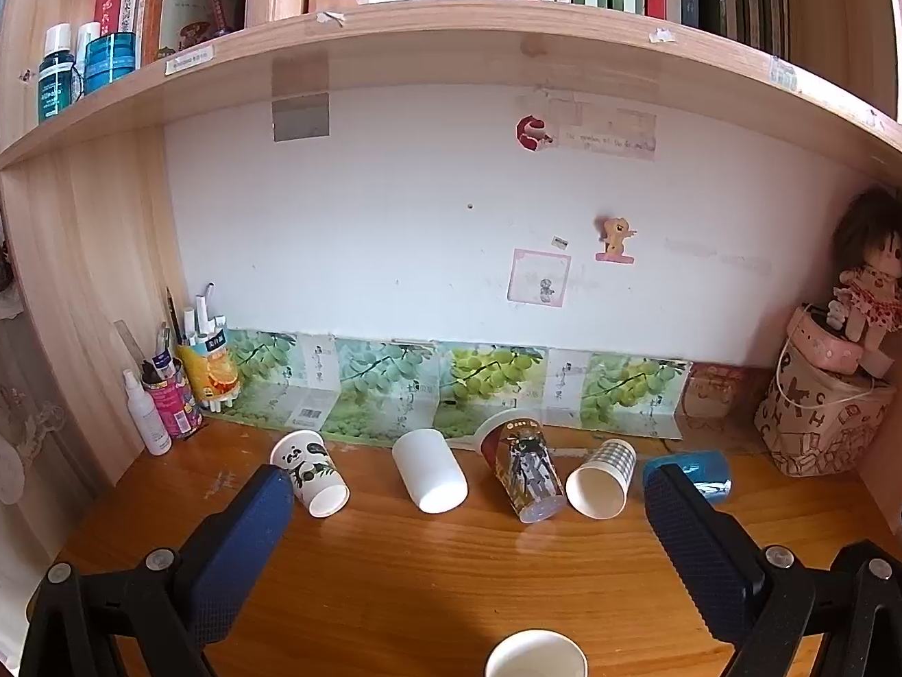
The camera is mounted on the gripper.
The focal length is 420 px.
Judging by the image, how wide do you think the plain white cup at (430,470) is? Answer in a sentence.
Answer: That'd be about 0.065 m.
depth of the dark printed cup at (526,472)
Tell me briefly.
Answer: 0.432 m, roughly.
closer to camera: the wooden desk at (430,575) or the plain white cup at (430,470)? Answer in a sentence.
Answer: The nearer one is the wooden desk.
The checked cup at (602,479) — depth? Answer in a sentence.
Answer: The checked cup at (602,479) sits about 0.440 m away.
Say the depth of the panda cup at (311,473). Answer in a sentence.
Answer: I'd estimate 0.423 m.
